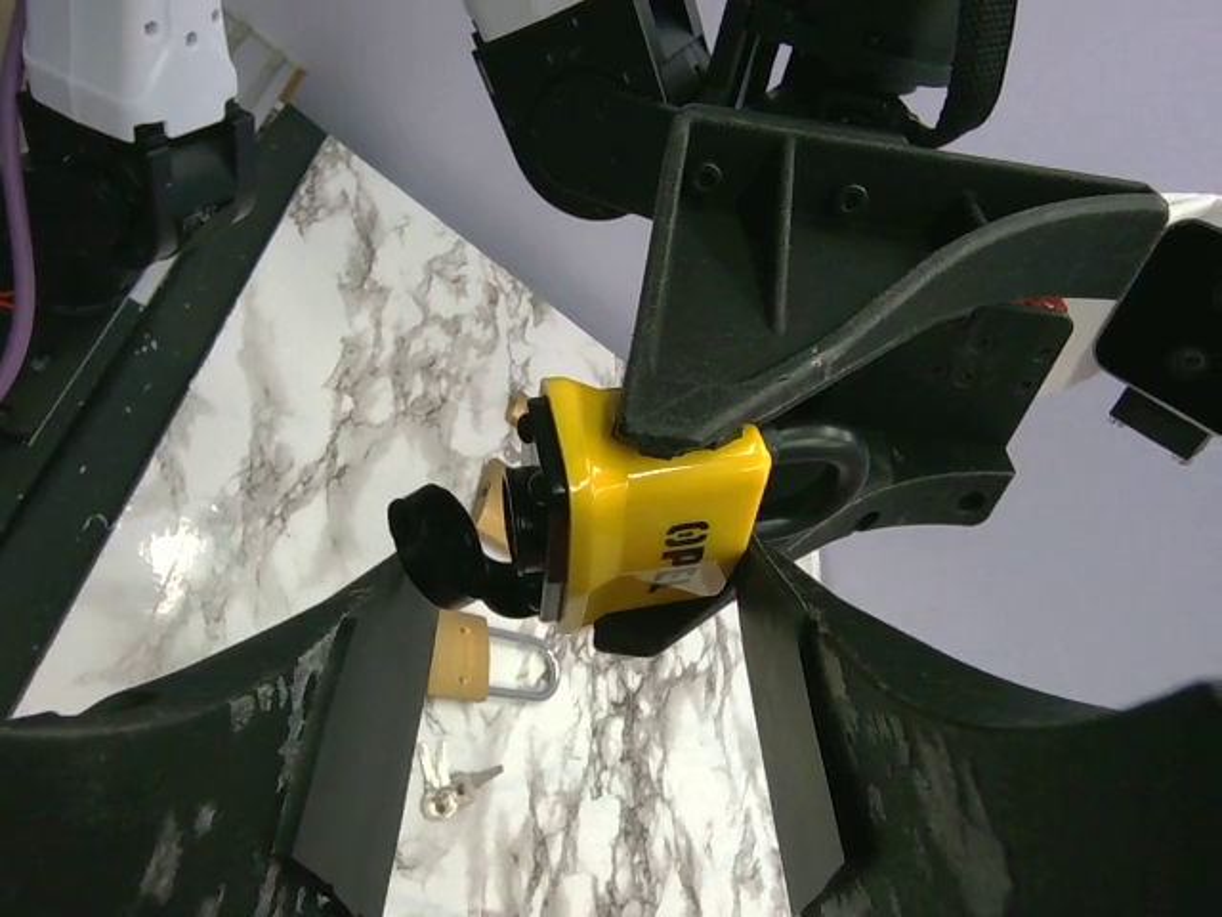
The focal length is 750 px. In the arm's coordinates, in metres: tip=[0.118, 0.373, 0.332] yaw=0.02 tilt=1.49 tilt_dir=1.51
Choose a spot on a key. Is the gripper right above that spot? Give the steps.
Key: at (464, 784)
Where the gripper would land: (585, 561)
Error right in the image ≈ 0.205 m, after correcting for the viewing angle (in raw pixels, the point is left of the landing spot)
Error up in the image ≈ 0.027 m, after correcting for the viewing angle (in raw pixels, the point is below the landing spot)
Image right, in the arm's axes = (cos(yaw), sin(yaw)) = (cos(0.02), sin(0.02)) = (1.000, 0.020)
Image up, in the arm's axes = (-sin(yaw), cos(yaw)) = (-0.020, 1.000)
Move = error right × image right + error up × image up = 0.205 × (1.000, 0.020) + 0.027 × (-0.020, 1.000) = (0.204, 0.031) m
New position = tip + move = (0.118, 0.373) + (0.204, 0.031) = (0.322, 0.404) m
Distance to move = √(0.204² + 0.031²) = 0.206 m
Lined up (within 0.02 m)? 0.206 ≥ 0.02, so no
